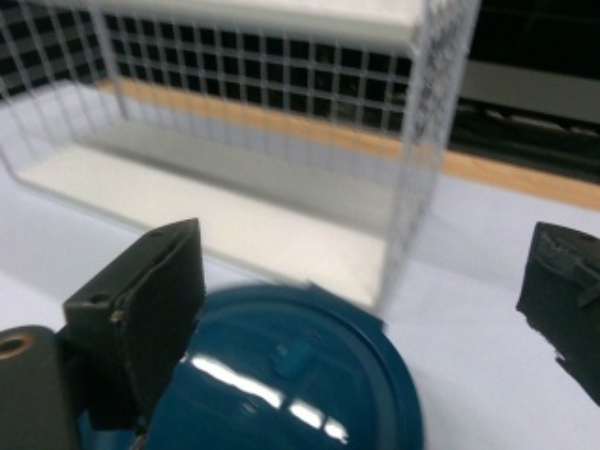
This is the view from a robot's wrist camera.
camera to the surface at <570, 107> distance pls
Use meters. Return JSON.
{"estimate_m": 1.523}
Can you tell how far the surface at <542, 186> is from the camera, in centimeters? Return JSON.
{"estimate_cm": 46.7}
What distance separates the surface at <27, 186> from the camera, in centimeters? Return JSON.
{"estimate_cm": 43.4}
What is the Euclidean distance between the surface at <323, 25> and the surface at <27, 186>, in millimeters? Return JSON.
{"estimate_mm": 385}
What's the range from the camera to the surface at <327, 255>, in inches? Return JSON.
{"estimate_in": 12.9}
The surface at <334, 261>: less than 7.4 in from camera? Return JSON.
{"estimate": false}
